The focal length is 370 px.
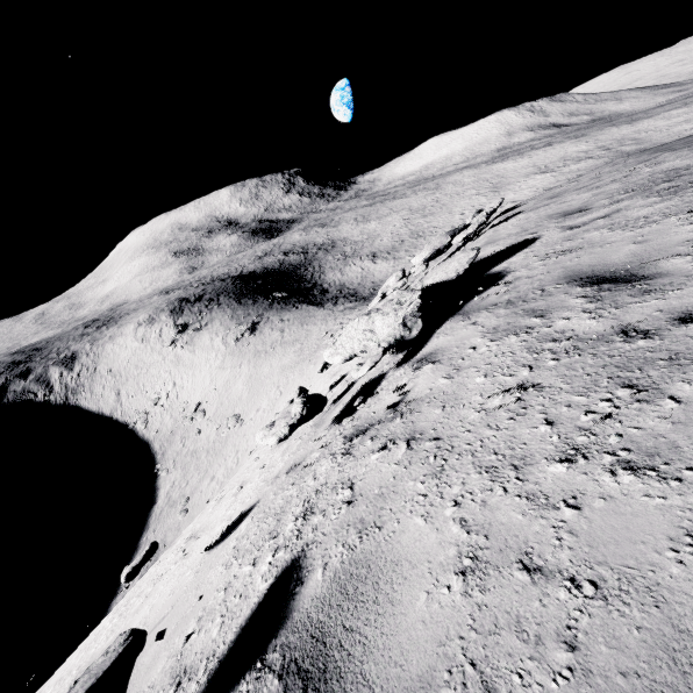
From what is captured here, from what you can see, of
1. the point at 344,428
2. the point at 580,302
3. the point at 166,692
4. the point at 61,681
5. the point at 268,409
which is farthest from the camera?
the point at 268,409

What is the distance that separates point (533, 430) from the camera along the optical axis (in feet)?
7.21

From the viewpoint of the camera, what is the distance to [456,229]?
11929mm

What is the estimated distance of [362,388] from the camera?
5.57 m

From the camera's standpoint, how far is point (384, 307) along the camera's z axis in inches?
206

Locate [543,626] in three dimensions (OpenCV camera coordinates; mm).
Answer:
(697, 988, 1287)

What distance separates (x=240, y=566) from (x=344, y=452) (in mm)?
1303

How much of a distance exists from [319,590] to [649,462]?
1.71 metres

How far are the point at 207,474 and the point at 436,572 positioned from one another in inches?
1615

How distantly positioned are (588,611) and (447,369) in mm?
2373

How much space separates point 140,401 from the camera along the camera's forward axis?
57.8 meters

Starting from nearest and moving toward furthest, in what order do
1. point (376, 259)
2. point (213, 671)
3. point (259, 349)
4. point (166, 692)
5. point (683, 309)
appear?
point (213, 671), point (166, 692), point (683, 309), point (259, 349), point (376, 259)

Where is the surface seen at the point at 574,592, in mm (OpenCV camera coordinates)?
(837, 902, 1332)

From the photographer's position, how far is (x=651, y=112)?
74383 millimetres

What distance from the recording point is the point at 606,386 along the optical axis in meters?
2.23

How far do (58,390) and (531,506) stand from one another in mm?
76526

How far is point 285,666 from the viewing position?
1.63m

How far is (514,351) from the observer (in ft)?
10.5

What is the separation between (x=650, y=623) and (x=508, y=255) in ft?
20.0

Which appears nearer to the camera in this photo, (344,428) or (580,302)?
(580,302)

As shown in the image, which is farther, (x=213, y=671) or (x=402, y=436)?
(x=402, y=436)

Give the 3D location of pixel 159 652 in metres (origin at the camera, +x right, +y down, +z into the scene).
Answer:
(-1.48, 2.44, 2.99)

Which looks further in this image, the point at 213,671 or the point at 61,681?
the point at 61,681
